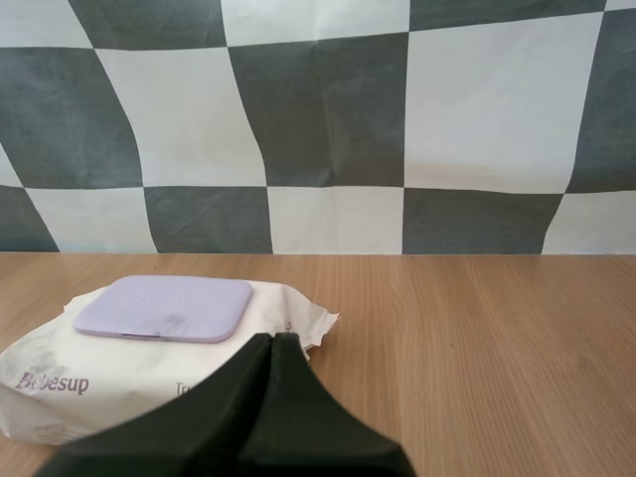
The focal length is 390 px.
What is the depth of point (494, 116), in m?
0.353
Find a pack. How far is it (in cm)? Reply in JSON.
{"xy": [150, 362], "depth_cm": 22.8}
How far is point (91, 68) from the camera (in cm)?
40.0
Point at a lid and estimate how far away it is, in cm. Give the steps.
Location: (164, 308)
Edges: (91, 303), (243, 313)
Span in pixels = sqrt((243 - 91)^2 + (313 - 303)^2) = 152 px
Actual span: about 10.7 cm
Distance = focal length * actual span / span in pixels = 390 * 10.7 / 152 = 27.5 cm
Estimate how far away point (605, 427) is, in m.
0.246
